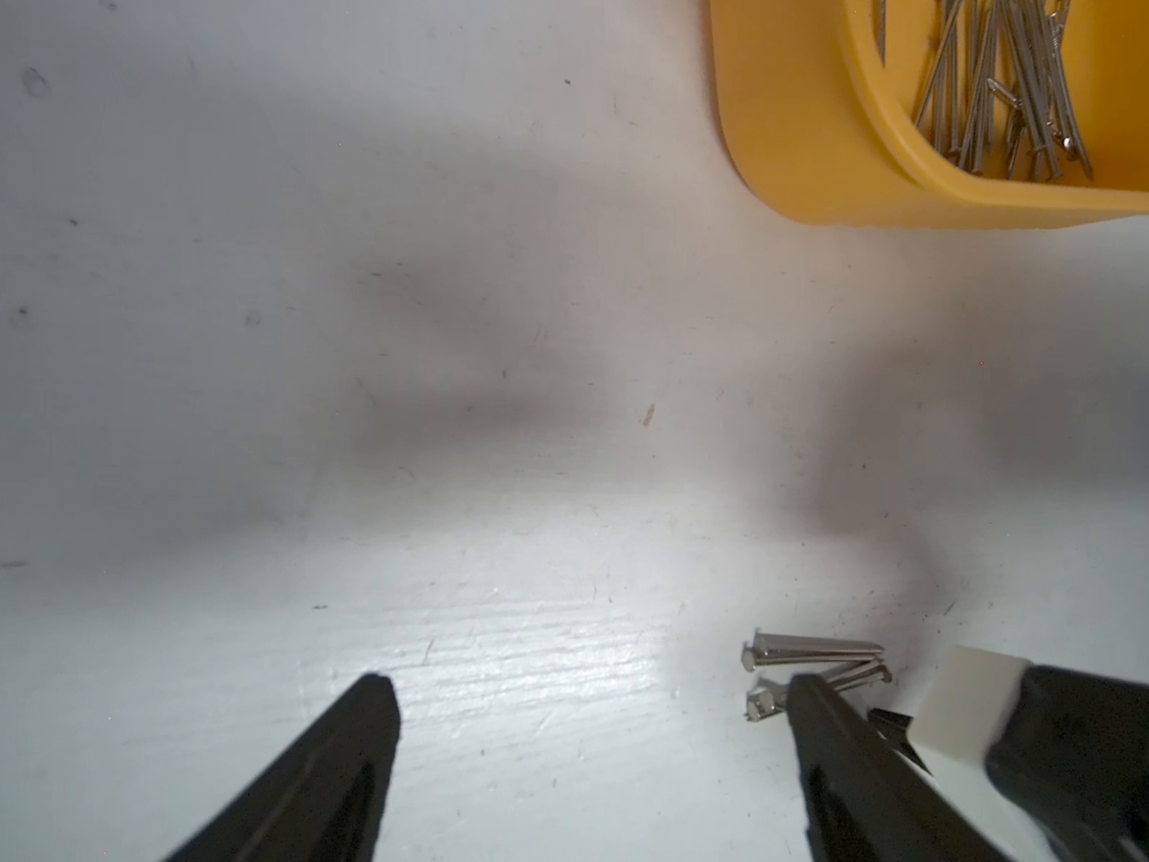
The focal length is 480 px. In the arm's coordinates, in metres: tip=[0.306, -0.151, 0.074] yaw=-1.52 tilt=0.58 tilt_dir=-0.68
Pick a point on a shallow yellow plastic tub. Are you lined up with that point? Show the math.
Shallow yellow plastic tub: pixel (826, 151)
Going straight down, the gripper lands at: (518, 583)
Offset right in the picture ≈ 0.076 m
Offset up in the picture ≈ 0.118 m
Picture right, in the arm's axes = (cos(yaw), sin(yaw)) = (cos(-1.52), sin(-1.52)) = (0.051, -0.999)
Picture up, in the arm's axes = (-sin(yaw), cos(yaw)) = (0.999, 0.051)
Move = offset right × picture right + offset up × picture up = 0.076 × (0.051, -0.999) + 0.118 × (0.999, 0.051) = (0.122, -0.070) m
New position = tip + move = (0.306, -0.151) + (0.122, -0.070) = (0.428, -0.221) m
Length of the move = √(0.122² + (-0.070)²) = 0.141 m
Lined up (within 0.02 m)? 0.141 ≥ 0.02, so no
